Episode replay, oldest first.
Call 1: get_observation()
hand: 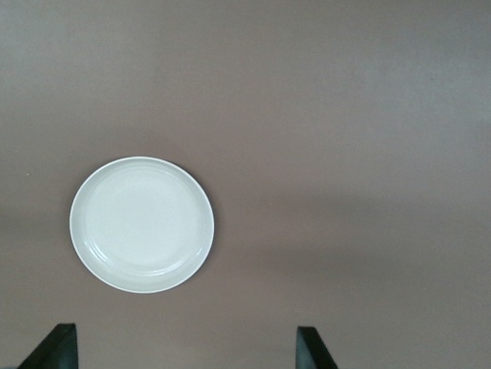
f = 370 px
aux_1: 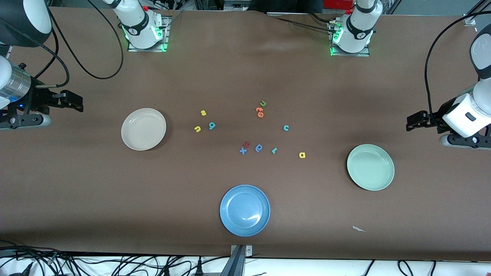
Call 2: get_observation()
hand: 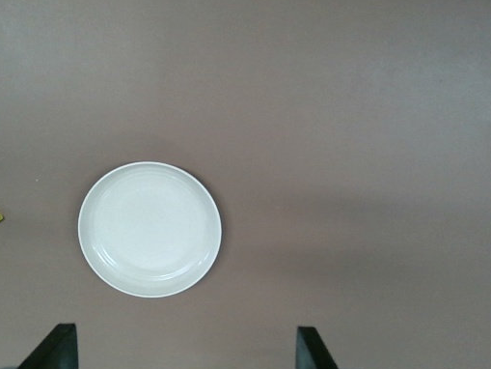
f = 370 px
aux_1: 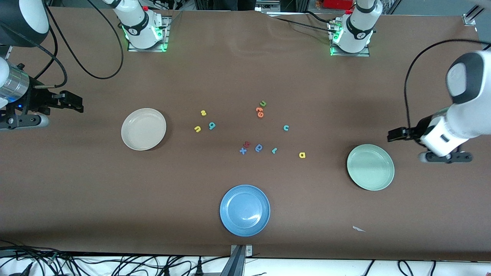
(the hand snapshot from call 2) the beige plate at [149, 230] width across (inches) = 7.9
